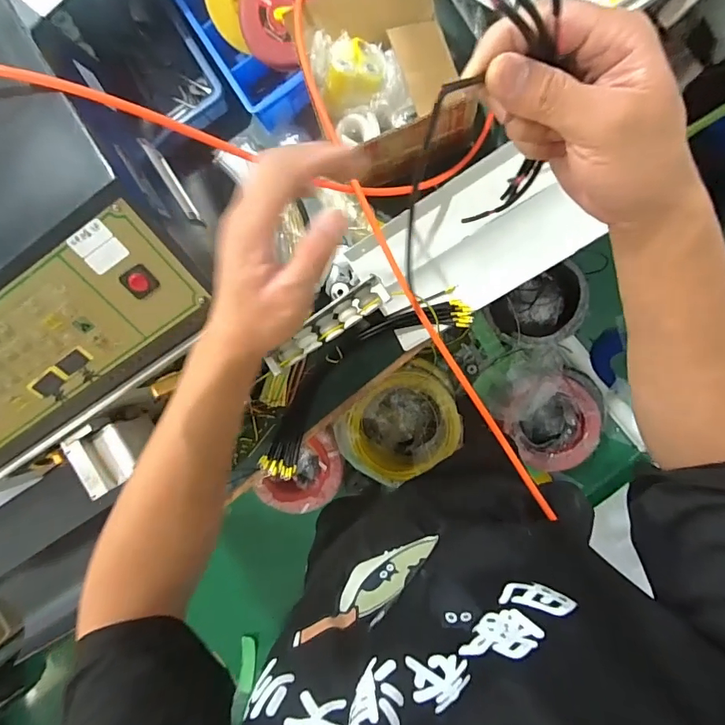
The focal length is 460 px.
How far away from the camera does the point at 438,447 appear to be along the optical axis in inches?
52.59

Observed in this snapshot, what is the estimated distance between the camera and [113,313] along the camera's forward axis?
46.8 cm

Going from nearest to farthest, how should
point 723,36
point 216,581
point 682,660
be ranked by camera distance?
point 682,660 < point 723,36 < point 216,581

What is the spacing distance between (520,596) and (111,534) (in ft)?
0.980

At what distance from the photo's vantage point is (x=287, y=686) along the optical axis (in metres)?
0.309

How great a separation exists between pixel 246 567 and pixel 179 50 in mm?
1582

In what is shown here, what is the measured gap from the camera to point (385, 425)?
1431mm

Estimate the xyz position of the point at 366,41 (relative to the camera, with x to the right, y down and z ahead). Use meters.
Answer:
(0.005, -0.420, 0.605)

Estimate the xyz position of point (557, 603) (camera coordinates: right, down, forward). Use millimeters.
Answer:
(131, 162, 312)

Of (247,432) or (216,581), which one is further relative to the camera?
(216,581)

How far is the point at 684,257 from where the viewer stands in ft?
0.892

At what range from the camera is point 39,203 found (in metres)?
0.436

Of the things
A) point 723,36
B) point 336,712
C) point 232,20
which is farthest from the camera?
point 232,20

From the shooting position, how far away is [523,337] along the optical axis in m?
1.328

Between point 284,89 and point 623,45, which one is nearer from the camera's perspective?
point 623,45

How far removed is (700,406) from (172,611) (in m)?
0.423

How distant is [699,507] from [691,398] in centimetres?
7.5

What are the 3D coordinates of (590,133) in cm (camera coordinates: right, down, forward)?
(11.0, -11.1, 22.4)

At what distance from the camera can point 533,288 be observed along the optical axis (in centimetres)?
128.7

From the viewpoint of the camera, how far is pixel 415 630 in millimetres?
318

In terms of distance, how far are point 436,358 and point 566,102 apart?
123.3cm

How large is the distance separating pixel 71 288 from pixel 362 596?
15.51 inches

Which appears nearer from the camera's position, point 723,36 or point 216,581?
point 723,36
